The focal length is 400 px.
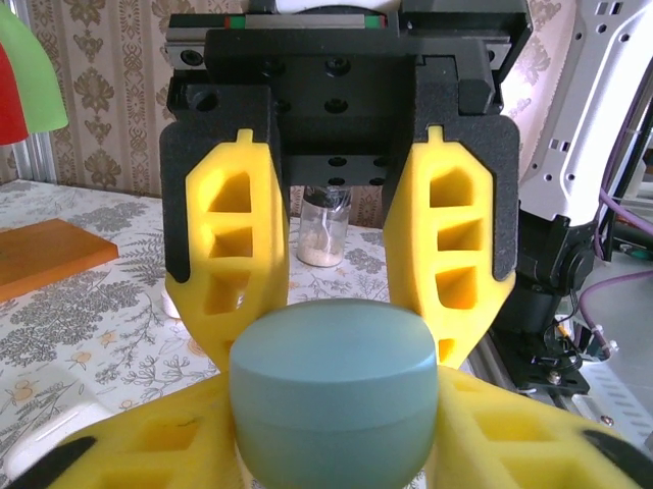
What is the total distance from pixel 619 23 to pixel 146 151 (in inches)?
27.04

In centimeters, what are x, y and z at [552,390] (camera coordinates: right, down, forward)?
(20.8, 13.6, 36.9)

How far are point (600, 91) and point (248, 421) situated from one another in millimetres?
375

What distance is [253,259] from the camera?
9.4 cm

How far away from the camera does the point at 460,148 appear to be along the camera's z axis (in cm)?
9.4

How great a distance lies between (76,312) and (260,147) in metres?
0.387

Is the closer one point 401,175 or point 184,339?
point 401,175

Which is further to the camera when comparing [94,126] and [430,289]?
[94,126]

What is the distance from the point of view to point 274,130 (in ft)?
0.339

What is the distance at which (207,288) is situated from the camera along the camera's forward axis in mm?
94

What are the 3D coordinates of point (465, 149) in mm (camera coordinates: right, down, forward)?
(32, -23, 94)

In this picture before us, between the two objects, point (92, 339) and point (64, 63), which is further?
point (64, 63)

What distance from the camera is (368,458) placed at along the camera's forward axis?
0.208 feet

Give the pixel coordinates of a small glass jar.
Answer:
(325, 226)

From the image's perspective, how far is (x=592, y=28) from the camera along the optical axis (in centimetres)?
31.1

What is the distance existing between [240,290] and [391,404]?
0.183 ft

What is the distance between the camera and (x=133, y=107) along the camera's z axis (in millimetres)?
679

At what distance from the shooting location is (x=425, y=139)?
94 millimetres

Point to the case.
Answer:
(334, 392)
